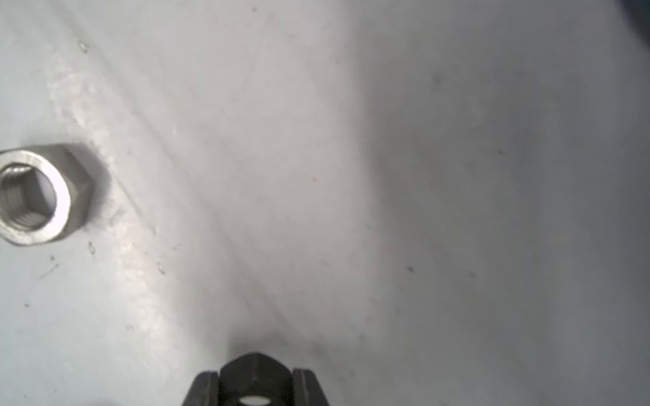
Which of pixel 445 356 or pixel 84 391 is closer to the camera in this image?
pixel 84 391

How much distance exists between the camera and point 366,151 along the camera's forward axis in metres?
0.101

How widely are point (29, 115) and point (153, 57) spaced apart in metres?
0.037

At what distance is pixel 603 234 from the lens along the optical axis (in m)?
0.124

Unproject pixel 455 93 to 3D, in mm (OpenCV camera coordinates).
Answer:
(35, -29, 104)

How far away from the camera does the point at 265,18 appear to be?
87 mm

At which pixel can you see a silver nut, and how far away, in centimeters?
(31,195), 8.0 centimeters

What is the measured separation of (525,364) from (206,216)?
0.114 metres

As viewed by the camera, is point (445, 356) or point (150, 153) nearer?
point (150, 153)

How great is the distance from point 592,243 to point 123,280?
14.5 centimetres

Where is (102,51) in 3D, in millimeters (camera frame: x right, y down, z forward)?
(-59, -38, 78)

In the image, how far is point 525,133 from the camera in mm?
112

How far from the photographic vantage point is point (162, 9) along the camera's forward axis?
0.080 meters

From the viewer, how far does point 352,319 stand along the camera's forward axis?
0.111 m

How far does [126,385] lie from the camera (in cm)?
9.7

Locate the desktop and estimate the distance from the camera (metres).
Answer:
(411,210), 0.108 metres

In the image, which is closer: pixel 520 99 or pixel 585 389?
pixel 520 99

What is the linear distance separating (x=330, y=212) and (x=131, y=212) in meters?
0.058

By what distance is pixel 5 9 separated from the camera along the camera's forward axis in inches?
2.78
